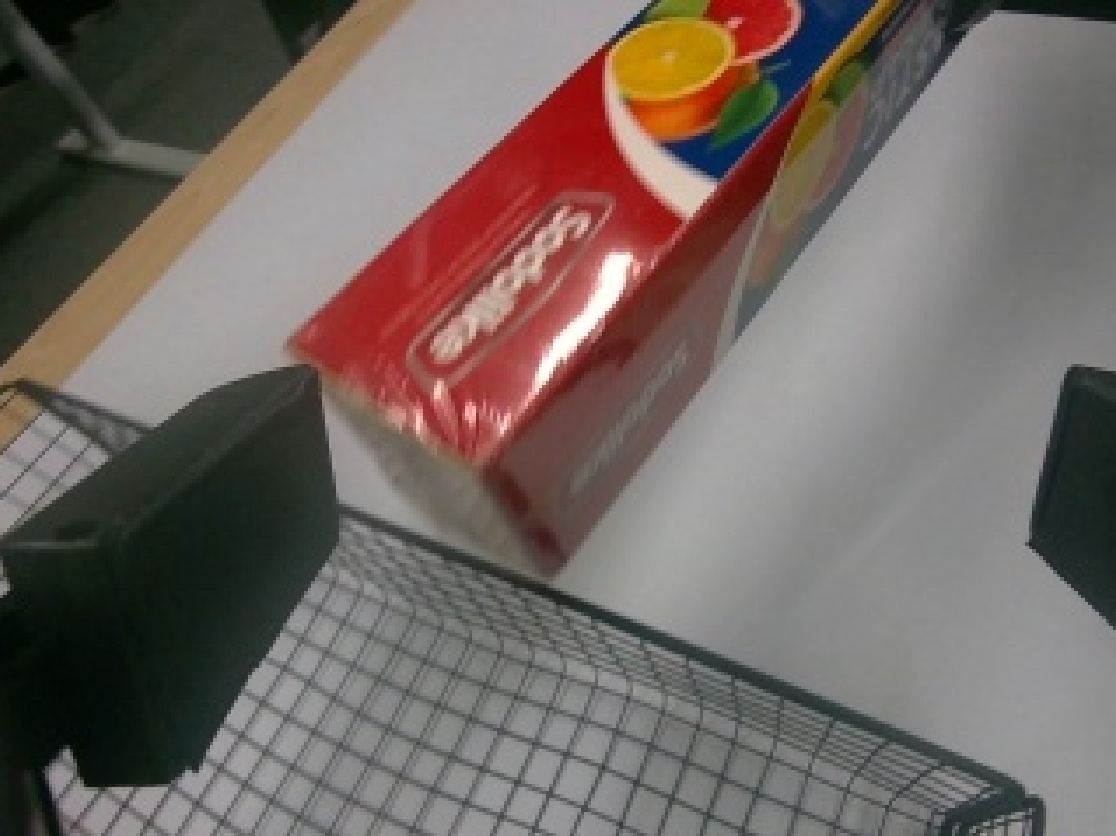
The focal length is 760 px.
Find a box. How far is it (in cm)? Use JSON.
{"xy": [523, 341], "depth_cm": 13.1}
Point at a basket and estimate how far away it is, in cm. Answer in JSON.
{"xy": [460, 708], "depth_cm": 27.7}
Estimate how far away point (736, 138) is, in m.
0.153
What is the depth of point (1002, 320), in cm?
34.2
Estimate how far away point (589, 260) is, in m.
0.139
